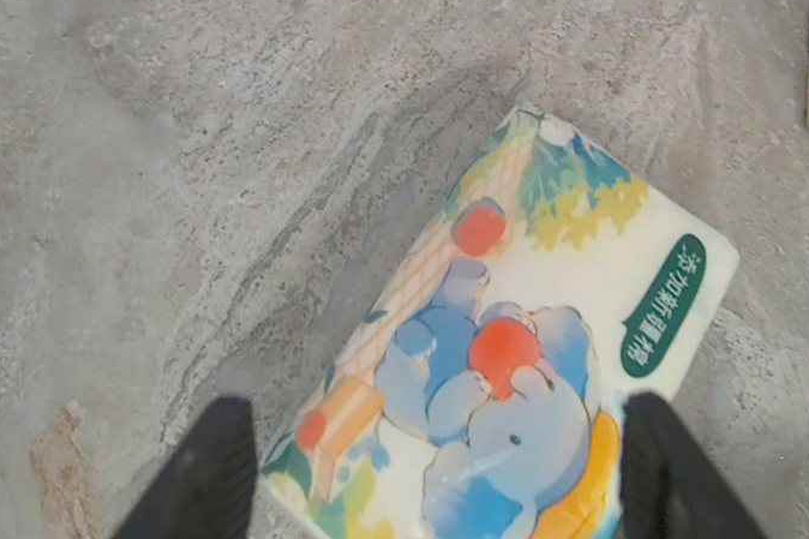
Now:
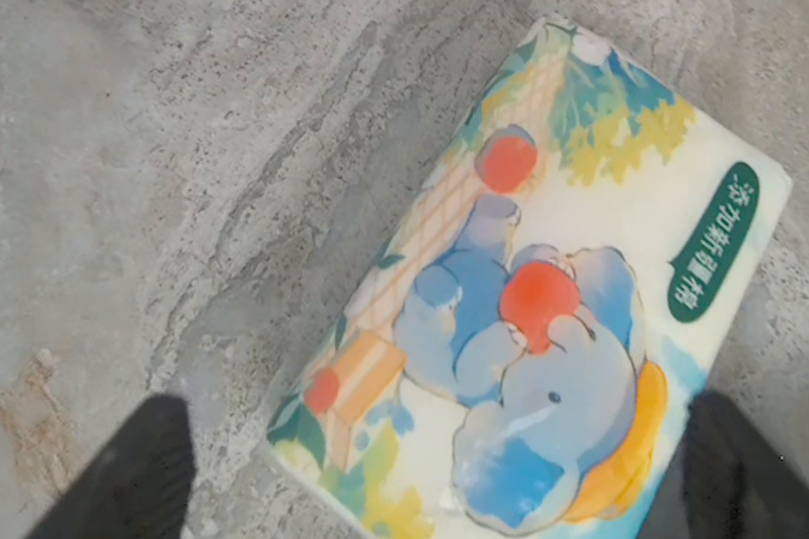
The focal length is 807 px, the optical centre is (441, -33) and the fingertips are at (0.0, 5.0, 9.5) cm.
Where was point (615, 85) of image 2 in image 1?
[576, 164]
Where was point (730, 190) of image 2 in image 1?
[679, 259]
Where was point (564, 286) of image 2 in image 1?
[526, 340]
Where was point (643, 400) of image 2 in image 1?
[597, 447]
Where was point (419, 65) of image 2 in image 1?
[414, 152]
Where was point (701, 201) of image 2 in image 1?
[652, 267]
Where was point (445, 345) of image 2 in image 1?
[419, 390]
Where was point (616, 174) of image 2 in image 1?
[575, 242]
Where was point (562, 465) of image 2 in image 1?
[521, 502]
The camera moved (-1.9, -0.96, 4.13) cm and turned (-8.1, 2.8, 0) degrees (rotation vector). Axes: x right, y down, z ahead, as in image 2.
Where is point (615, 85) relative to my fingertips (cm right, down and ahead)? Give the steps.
In image 1: (576, 164)
Lens distortion: small
Corrected for the turn = (576, 164) rotated by (8.1, -2.8, 0) degrees = (533, 45)
Shift in x = 533 - 615 = -82 px
Pixels from centre = 533 - 441 = 92 px
Depth = (focal length * move right - pixels from centre * move ahead) / shift = (807 * (-1.9) - 92 * 4.13) / (-82) = (-1533.3 - 379.96) / (-82) = -1913.26 / (-82) = 23.3 cm
Right of the camera ~ 5.0 cm
Down from the camera ~ 3.2 cm
Offset = (right, down, depth) - fingertips = (5.0, 3.2, 23.3) - (0.0, 5.0, 9.5) = (5.0, -1.8, 13.8) cm
If I closed now, would that point be between the fingertips? no
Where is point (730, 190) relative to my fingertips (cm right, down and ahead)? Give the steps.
In image 1: (679, 259)
Lens distortion: small
Corrected for the turn = (679, 259) rotated by (8.1, -2.8, 0) degrees = (628, 133)
Shift in x = 628 - 730 = -102 px
Pixels from centre = 628 - 441 = 187 px
Depth = (focal length * move right - pixels from centre * move ahead) / shift = (807 * (-1.9) - 187 * 4.13) / (-102) = (-1533.3 - 772.31) / (-102) = -2305.61 / (-102) = 22.6 cm
Right of the camera ~ 8.1 cm
Down from the camera ~ 5.8 cm
Offset = (right, down, depth) - fingertips = (8.1, 5.8, 22.6) - (0.0, 5.0, 9.5) = (8.1, 0.8, 13.1) cm
If I closed now, would that point be between the fingertips? no
